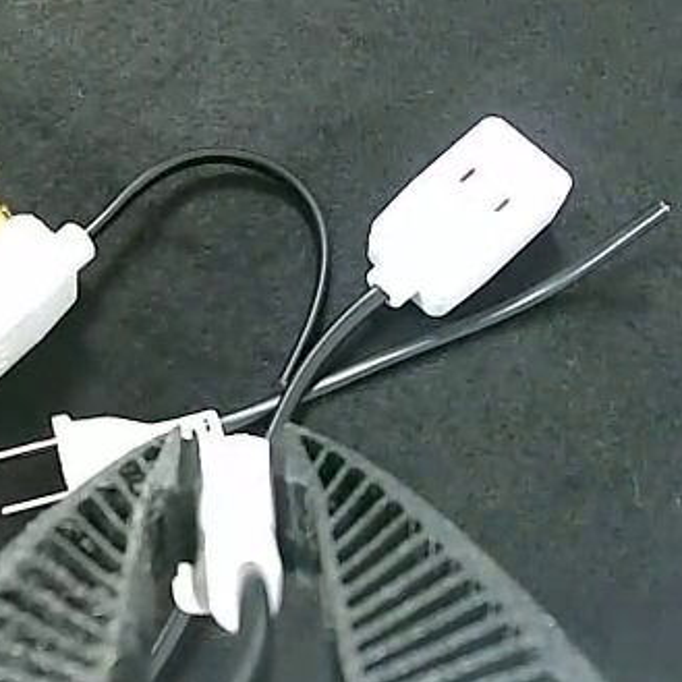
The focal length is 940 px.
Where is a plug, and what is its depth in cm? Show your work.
Location: (471, 210)
Edges: (384, 291), (538, 149)
Size in the image = √((538 - 384)² + (291 - 149)²) = 209 px
Actual size ≈ 5.4 cm
Distance from the camera = focal length × actual size / size in the image = 940 × 5.4 / 209 = 24.3 cm
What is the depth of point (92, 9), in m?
0.275
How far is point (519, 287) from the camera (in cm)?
25.0
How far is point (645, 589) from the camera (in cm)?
22.1
